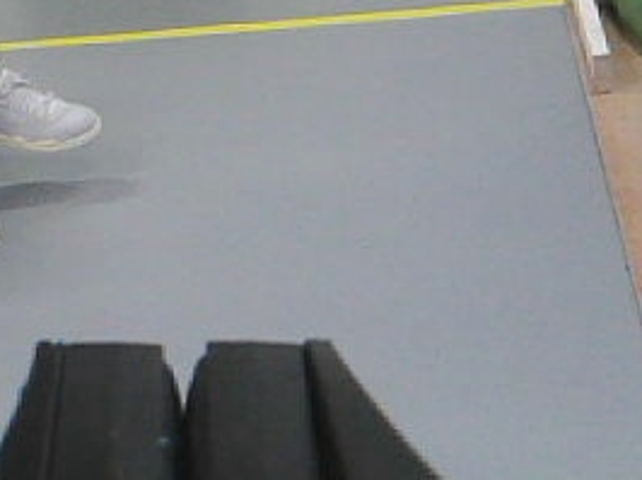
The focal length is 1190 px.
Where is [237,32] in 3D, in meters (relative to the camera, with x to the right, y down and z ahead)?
(-0.200, -0.506, 2.858)

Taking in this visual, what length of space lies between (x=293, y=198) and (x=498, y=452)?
0.725m

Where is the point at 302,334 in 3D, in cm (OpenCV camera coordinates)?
(-2.7, 13.4, 172.9)

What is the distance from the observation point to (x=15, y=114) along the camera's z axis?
2.116 metres

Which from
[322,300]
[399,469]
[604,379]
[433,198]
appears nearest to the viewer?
[399,469]

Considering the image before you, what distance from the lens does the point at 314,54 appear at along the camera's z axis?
105.07 inches

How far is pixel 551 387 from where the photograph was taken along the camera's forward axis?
5.193 ft

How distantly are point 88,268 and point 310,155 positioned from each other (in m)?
0.499

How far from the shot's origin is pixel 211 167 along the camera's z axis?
87.93 inches

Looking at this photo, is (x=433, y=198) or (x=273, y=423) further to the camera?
(x=433, y=198)

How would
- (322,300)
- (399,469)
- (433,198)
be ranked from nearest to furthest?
1. (399,469)
2. (322,300)
3. (433,198)

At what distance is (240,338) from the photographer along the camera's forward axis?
173.4cm

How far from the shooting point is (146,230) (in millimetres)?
2056

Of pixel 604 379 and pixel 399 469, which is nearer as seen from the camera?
pixel 399 469

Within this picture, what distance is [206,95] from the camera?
2544 mm

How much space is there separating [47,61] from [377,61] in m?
0.843

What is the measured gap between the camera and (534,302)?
5.724ft

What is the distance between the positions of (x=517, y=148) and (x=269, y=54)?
76.4 centimetres

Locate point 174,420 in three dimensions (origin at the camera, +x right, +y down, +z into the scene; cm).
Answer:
(-1.3, 1.6, 10.4)

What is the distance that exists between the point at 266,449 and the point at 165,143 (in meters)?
2.279

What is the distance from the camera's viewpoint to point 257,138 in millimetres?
2325

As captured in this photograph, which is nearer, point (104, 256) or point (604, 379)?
point (604, 379)

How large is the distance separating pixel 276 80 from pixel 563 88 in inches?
23.64
